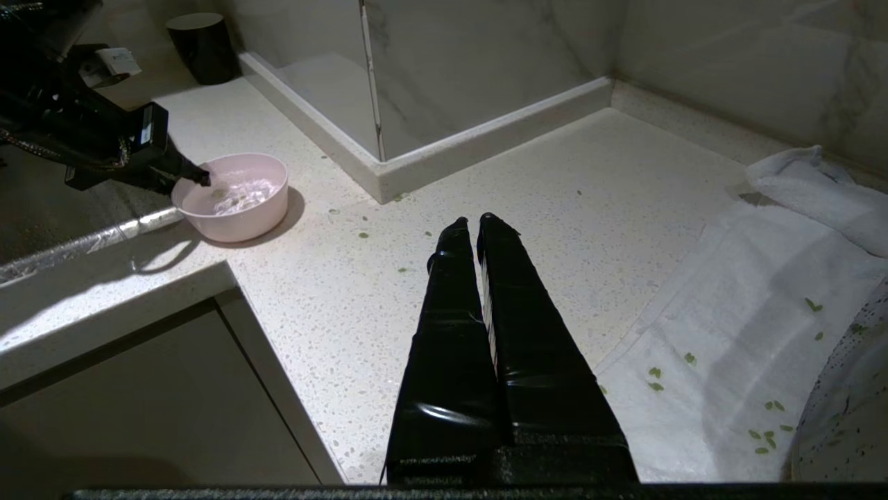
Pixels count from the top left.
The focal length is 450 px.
> Width across the pale pink bowl, please.
[A] 0.059 m
[B] 0.118 m
[C] 0.083 m
B
> Which is nearer in depth, the pale pink bowl or the white cloth at (x=729, y=313)?
[A] the pale pink bowl
[B] the white cloth
B
